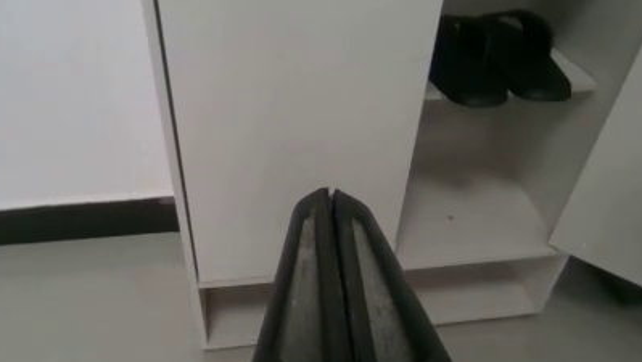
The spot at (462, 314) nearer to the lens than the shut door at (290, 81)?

No.

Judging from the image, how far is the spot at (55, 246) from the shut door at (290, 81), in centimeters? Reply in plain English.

~57.4 cm

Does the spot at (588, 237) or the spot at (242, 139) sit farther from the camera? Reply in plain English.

The spot at (588, 237) sits farther back.

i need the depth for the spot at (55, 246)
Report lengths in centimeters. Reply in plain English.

The spot at (55, 246) sits about 84.3 cm away.

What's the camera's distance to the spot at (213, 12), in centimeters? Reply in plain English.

Close to 45.3 cm.

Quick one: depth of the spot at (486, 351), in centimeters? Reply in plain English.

Close to 76.6 cm.

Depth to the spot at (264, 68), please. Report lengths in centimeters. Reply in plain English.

It's roughly 49.4 cm from the lens.

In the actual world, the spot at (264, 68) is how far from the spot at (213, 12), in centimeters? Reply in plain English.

6.9 cm or so.

